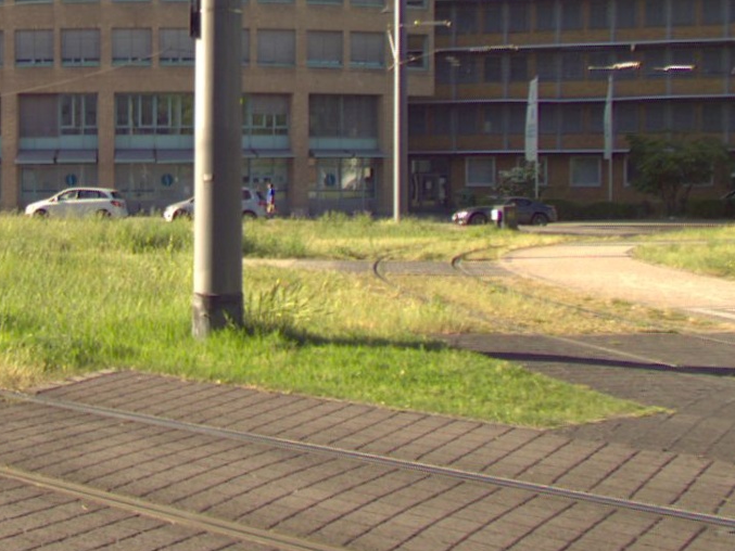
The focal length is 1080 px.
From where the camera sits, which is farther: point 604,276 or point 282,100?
point 282,100

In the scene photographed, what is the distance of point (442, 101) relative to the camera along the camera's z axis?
70.5m

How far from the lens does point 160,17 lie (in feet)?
192

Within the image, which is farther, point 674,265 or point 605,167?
point 605,167

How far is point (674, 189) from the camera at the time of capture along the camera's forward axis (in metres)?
61.0

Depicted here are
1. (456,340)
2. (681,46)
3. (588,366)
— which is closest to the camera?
(588,366)

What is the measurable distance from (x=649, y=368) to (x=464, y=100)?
6254 cm

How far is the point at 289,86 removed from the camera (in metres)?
61.1

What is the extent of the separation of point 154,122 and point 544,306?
48.6 metres

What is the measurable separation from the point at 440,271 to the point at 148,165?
41408mm

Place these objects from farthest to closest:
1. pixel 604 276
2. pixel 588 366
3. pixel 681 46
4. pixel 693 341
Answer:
pixel 681 46, pixel 604 276, pixel 693 341, pixel 588 366

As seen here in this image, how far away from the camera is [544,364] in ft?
29.2

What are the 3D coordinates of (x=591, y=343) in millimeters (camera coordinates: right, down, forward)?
(1906, 562, 10656)

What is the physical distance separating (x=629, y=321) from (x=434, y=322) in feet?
8.06

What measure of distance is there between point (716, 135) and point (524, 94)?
10683mm

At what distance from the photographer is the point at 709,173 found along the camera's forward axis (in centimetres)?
5868

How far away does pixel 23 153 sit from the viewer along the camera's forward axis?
192 feet

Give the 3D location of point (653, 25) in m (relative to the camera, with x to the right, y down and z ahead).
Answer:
(16.33, -14.58, 69.62)

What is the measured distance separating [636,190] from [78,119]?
33.6 metres

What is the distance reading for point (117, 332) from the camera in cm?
955

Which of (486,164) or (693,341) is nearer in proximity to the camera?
(693,341)

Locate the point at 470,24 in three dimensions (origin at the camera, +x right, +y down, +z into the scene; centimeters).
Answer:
(615, -1516, 7001)

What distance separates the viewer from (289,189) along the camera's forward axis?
62.3 m
